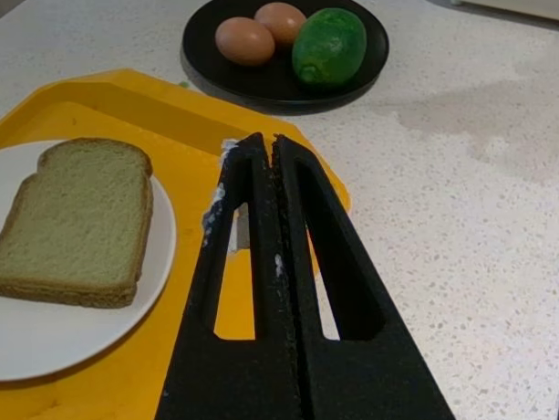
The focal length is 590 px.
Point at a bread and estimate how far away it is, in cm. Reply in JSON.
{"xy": [65, 257], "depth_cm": 40.7}
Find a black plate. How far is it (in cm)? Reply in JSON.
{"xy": [268, 88], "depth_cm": 55.0}
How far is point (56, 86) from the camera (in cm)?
54.8
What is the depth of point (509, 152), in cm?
50.4
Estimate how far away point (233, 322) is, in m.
0.39
